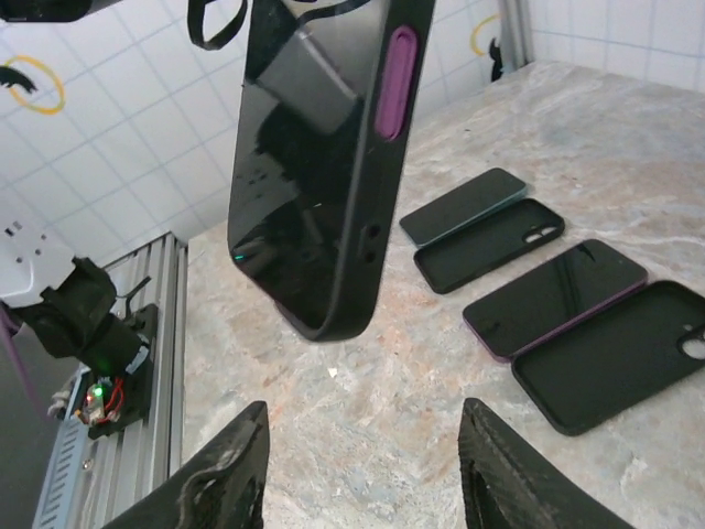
Question: If a tag for the gripper must sit beside it facing away from the dark phone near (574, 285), should it go on the gripper's right or left side?
Answer: left

Question: Turned upside down, would this picture show the dark phone on the gripper's left?
Answer: yes

